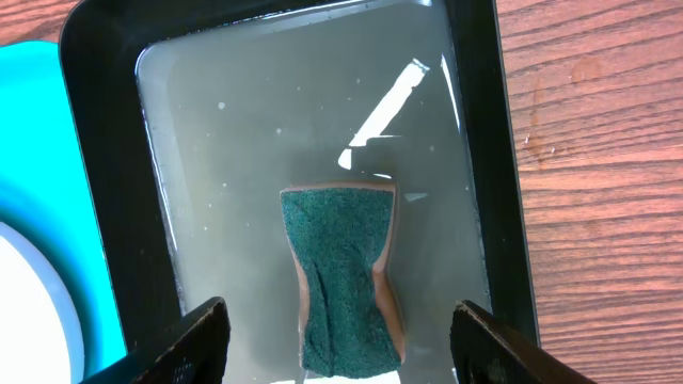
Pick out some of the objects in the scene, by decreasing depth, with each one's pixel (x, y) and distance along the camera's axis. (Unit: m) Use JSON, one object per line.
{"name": "white plate", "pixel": [42, 341], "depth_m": 0.207}
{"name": "cyan plastic tray", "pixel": [45, 196], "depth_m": 0.204}
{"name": "black plastic tray", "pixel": [101, 42], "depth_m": 0.166}
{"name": "dark green cloth", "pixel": [336, 236], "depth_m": 0.159}

